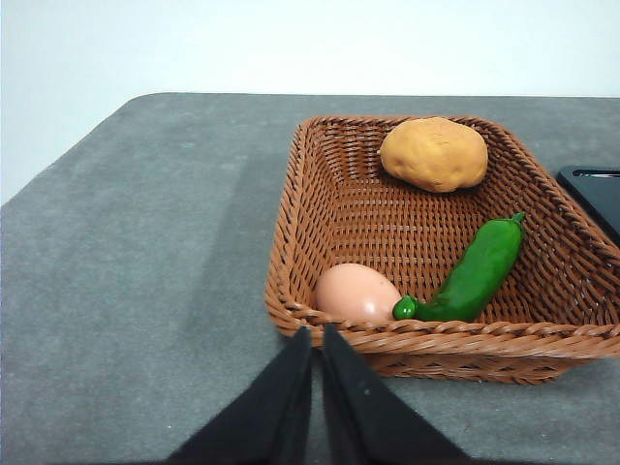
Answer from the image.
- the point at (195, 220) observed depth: 38.6 cm
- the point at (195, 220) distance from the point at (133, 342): 14.1 cm
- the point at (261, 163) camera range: 48.7 cm
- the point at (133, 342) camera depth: 26.9 cm
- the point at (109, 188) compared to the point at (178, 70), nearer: The point at (109, 188)
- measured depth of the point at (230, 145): 52.6 cm
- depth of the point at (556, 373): 23.5 cm
